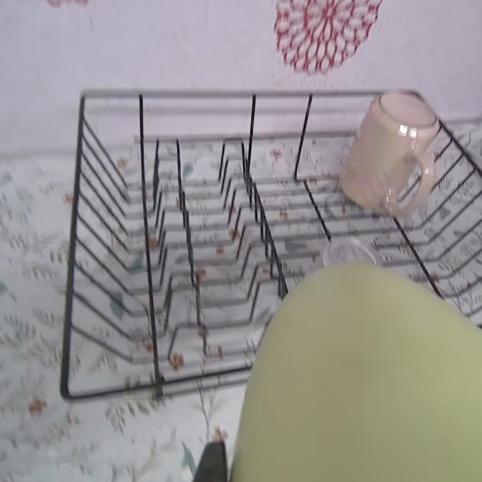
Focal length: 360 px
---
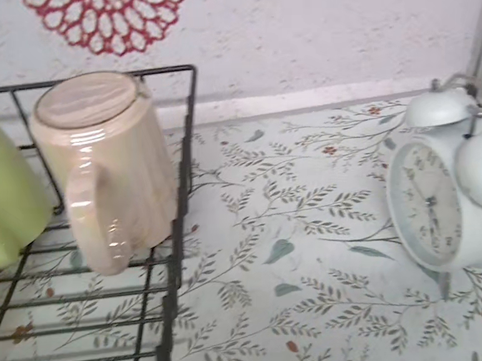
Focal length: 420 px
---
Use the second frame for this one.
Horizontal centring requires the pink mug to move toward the right.
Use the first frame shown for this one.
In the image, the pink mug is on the right.
